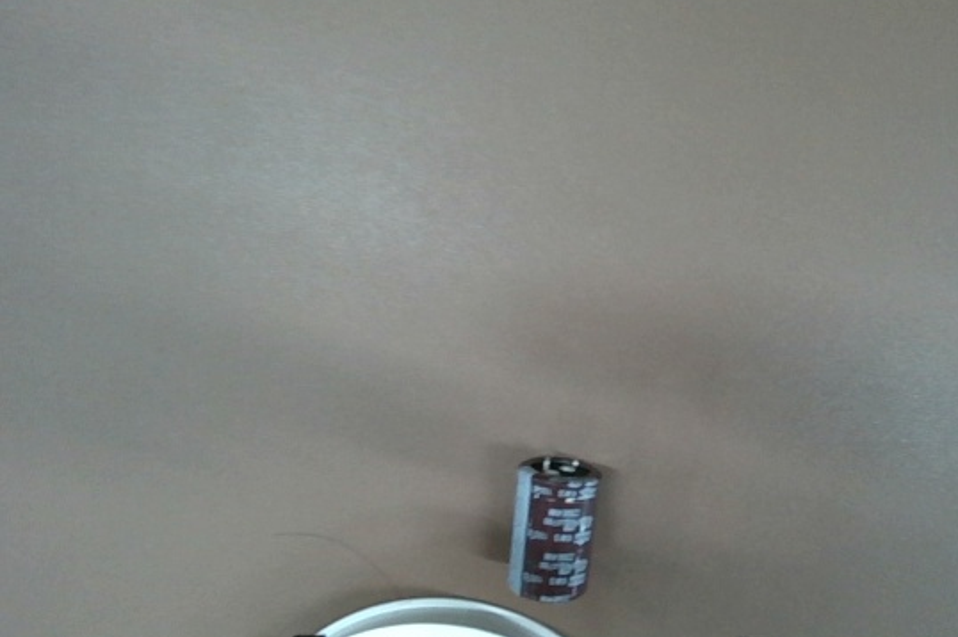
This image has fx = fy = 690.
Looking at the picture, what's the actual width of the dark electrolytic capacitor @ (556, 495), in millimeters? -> approx. 28 millimeters
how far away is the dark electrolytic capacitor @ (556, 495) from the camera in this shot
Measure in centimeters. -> approx. 23.7 centimeters
